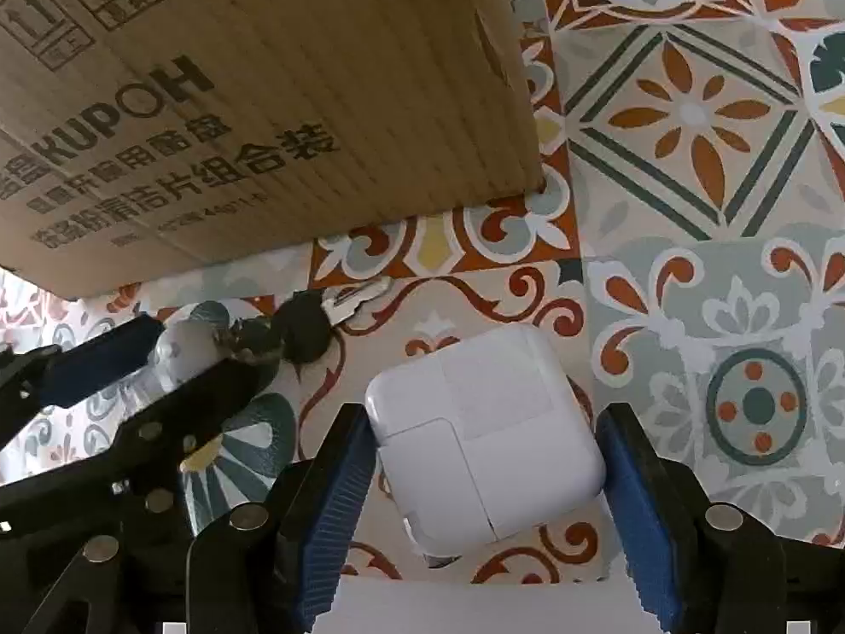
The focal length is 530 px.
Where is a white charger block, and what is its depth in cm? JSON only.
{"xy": [488, 448], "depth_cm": 9.7}
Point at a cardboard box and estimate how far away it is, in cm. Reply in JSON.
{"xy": [228, 24], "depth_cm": 8.4}
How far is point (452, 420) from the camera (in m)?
0.101
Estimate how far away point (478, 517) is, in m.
0.094
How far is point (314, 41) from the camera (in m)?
0.093
